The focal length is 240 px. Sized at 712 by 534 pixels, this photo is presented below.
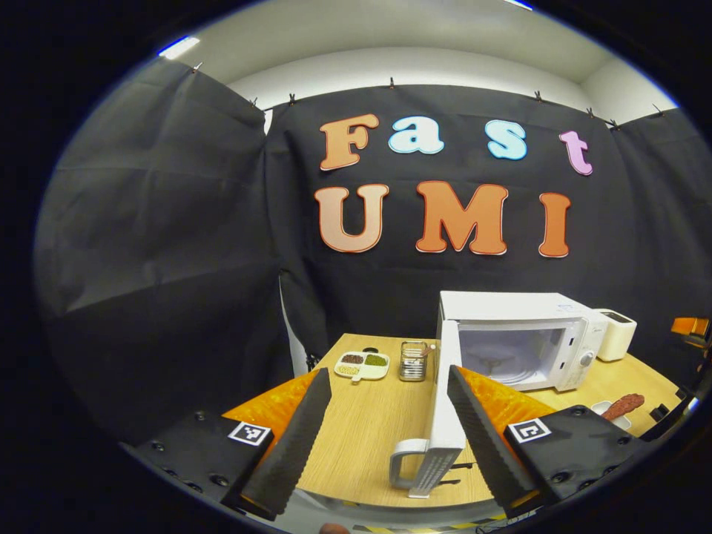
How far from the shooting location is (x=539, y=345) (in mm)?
473

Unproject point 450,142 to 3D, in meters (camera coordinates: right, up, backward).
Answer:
(0.375, 0.595, -0.807)

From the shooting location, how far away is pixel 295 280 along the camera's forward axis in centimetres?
114.8

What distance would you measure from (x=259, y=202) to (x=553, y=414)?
47.93 inches

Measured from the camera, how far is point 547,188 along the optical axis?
0.700 metres

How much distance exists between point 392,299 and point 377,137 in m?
0.804

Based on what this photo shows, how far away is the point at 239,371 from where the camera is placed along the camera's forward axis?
0.787m

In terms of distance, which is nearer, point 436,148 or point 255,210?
point 436,148

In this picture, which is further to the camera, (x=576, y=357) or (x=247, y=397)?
(x=247, y=397)

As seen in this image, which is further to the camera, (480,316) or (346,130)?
(346,130)

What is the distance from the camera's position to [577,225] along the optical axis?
0.676m

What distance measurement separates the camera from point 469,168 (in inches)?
31.19

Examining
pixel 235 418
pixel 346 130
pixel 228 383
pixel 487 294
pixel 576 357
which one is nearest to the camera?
pixel 235 418

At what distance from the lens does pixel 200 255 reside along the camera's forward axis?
70.8 centimetres

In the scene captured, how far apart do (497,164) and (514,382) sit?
0.892 meters

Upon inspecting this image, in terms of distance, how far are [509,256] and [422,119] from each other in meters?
0.773

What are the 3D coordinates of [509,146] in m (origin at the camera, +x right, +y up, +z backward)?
(0.627, 0.592, -0.724)

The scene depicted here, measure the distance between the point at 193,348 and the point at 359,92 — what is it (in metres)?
1.453

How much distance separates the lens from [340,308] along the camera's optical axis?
3.536 feet

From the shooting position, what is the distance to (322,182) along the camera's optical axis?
99.4cm

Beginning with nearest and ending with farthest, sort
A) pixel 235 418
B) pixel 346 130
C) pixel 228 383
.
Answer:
pixel 235 418, pixel 228 383, pixel 346 130

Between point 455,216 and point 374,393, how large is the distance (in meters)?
0.740

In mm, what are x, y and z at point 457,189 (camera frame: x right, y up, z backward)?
(382, 344, -811)
